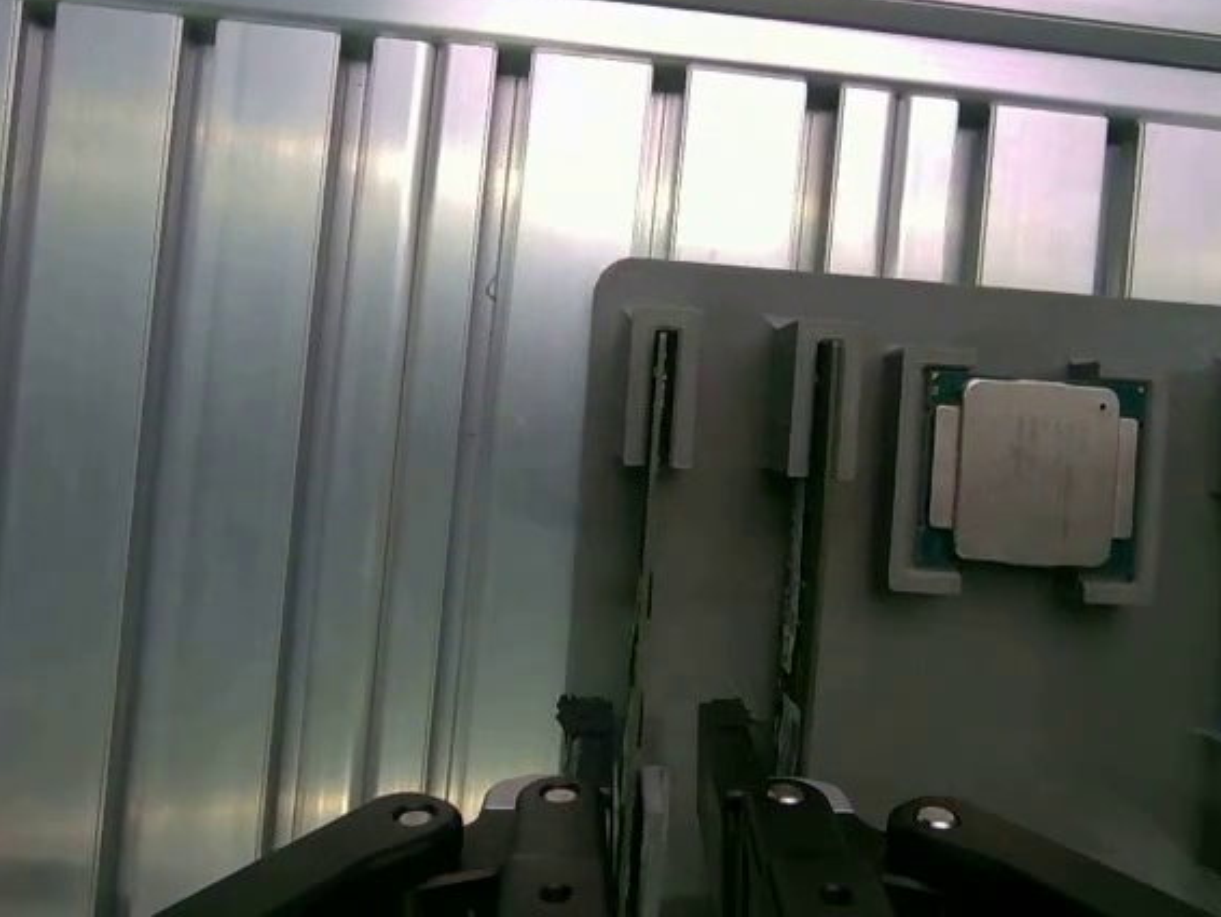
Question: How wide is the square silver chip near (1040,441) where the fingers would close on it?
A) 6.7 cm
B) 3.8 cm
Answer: B

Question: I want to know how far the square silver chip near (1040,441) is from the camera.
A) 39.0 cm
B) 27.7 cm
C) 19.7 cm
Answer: C

